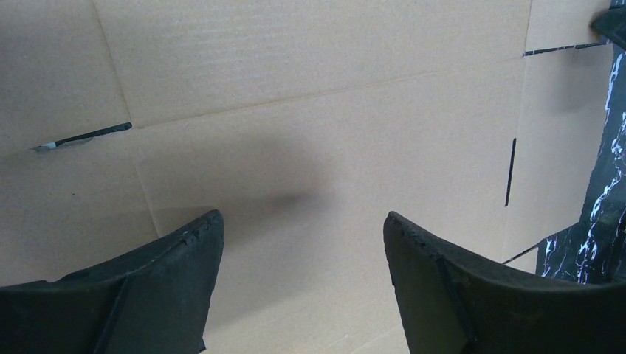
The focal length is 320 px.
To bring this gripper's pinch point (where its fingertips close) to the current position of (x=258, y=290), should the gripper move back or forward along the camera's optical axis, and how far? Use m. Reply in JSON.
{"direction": "forward", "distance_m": 0.021}

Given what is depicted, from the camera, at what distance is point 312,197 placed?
6.72 inches

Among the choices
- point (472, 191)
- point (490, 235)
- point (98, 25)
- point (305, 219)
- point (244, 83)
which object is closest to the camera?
point (98, 25)

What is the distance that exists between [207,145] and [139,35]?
0.048m

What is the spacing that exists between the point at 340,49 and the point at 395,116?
0.170 feet

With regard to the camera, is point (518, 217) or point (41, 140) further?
point (518, 217)

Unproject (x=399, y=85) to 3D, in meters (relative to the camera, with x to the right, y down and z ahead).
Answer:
(0.051, -0.053, 0.178)

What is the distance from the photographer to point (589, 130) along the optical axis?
0.981 ft

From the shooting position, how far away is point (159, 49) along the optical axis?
12.0 cm

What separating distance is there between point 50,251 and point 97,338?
83 mm

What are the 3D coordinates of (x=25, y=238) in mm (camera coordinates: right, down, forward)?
(-104, 22, 116)

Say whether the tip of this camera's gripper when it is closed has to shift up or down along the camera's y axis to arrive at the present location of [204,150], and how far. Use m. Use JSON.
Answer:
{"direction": "up", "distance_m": 0.030}

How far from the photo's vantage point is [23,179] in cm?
11.1

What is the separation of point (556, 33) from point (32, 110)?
1.041 feet

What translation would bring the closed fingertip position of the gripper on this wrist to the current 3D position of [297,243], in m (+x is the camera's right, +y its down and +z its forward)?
(-0.003, 0.017, 0.025)

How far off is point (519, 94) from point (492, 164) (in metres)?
0.054

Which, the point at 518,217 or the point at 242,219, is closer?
the point at 242,219

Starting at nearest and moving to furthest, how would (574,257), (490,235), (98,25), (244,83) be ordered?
(98,25), (244,83), (490,235), (574,257)

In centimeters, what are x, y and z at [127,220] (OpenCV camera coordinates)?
(-7.4, 1.7, 13.1)

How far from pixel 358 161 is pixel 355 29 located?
6.8cm

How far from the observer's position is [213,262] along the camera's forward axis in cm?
13.5

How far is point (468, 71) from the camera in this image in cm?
20.1

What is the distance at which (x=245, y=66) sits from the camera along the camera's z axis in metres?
0.136

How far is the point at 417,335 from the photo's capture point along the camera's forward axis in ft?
0.345

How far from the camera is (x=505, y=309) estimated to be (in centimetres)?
5.8

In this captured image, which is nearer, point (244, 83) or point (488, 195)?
point (244, 83)

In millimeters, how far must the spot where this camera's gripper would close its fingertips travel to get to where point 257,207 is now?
24
